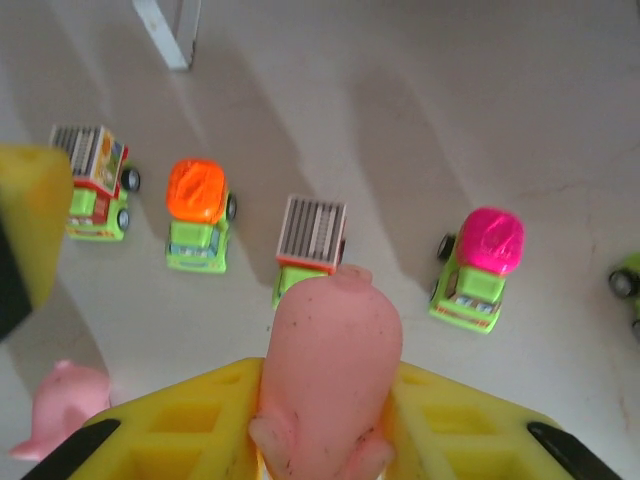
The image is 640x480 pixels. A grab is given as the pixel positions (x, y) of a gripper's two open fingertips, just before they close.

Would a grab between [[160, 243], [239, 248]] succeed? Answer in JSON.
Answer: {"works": true}

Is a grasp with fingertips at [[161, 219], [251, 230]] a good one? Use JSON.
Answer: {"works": true}

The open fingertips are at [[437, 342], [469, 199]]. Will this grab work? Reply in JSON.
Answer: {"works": true}

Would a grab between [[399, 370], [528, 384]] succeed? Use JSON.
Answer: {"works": false, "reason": "misses"}

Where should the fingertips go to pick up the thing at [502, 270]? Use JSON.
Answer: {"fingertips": [[415, 258], [520, 286]]}

